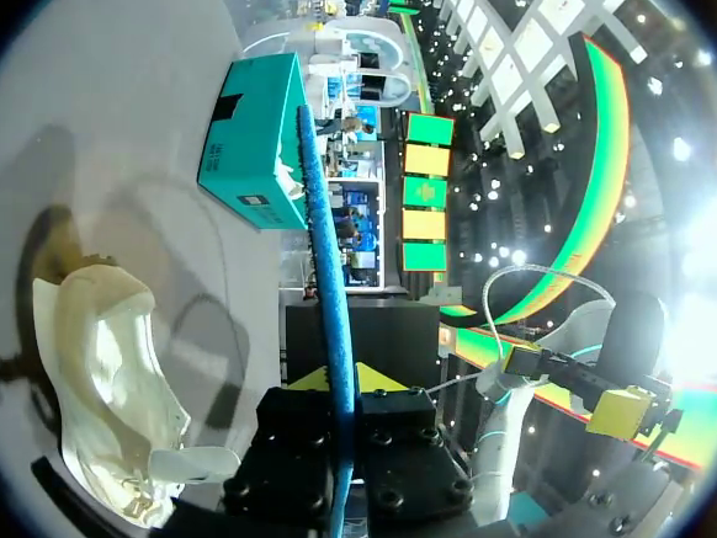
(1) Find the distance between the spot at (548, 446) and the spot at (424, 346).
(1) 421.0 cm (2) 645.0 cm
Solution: 1
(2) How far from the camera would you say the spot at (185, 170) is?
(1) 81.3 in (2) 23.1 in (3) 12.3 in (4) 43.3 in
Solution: 3
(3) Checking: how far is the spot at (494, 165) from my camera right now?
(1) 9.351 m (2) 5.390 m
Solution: 2
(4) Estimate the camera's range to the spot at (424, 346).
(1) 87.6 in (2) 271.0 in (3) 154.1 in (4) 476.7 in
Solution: 1
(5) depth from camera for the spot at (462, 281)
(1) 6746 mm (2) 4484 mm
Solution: 1
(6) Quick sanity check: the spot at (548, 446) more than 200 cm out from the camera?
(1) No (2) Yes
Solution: 2
